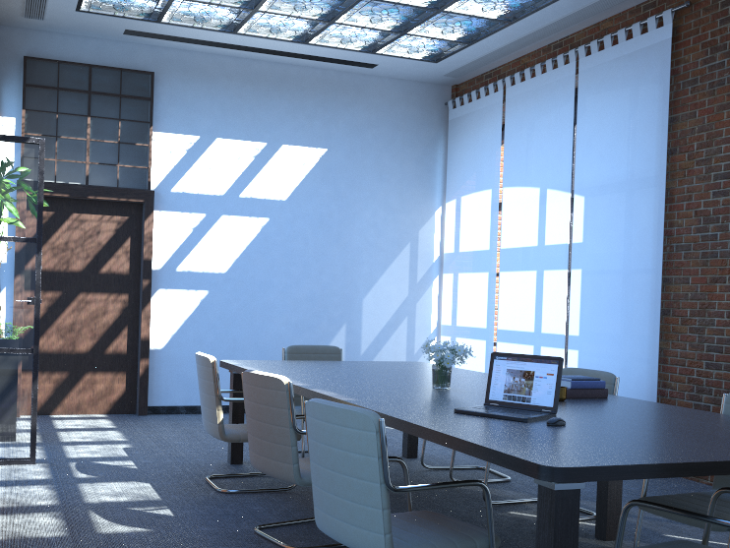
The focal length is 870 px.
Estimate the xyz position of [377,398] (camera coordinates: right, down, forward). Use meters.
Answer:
(0.06, 0.66, 4.55)

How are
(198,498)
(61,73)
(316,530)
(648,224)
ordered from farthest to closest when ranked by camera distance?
(61,73), (648,224), (198,498), (316,530)

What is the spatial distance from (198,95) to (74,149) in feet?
4.87

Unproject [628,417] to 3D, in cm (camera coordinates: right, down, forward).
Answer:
(125, 69, 418)

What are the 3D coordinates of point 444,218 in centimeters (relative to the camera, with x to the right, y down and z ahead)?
(97, -67, 1083)

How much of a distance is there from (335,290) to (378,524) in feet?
23.4

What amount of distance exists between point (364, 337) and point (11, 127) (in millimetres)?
4534

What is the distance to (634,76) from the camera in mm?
7695

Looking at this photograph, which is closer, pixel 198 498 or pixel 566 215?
pixel 198 498

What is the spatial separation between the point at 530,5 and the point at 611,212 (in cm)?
198

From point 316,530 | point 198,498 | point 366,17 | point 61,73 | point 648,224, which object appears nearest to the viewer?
point 316,530

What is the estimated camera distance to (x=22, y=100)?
8921mm

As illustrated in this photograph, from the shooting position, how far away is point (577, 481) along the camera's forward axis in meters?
2.81

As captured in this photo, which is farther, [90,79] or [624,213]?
[90,79]

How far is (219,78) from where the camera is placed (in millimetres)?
9747

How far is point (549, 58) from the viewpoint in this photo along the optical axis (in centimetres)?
906

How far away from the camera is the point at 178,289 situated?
9.52m

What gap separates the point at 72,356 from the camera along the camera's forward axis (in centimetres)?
912

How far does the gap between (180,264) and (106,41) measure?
8.12 ft

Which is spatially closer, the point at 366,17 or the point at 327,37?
the point at 366,17

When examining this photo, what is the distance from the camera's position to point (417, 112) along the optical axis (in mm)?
10704

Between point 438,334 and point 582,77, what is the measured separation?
147 inches

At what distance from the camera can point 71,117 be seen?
9067mm
